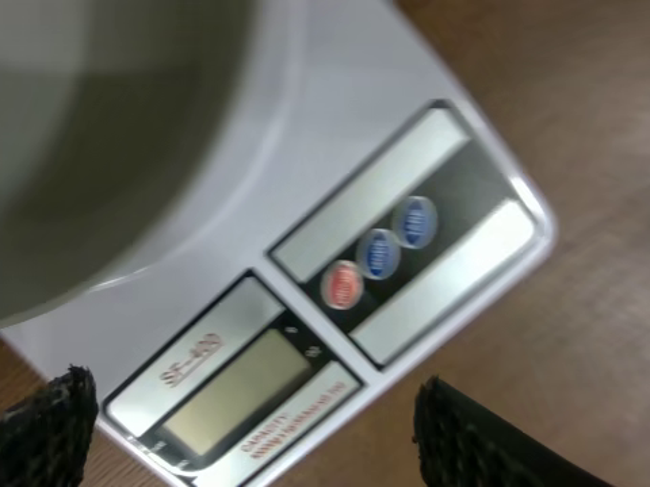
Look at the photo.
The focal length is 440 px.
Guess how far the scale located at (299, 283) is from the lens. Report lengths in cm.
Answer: 13.5
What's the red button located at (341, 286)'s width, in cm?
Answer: 1.3
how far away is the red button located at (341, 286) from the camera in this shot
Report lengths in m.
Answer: 0.136
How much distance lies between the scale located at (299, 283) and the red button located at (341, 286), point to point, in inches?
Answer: 0.5
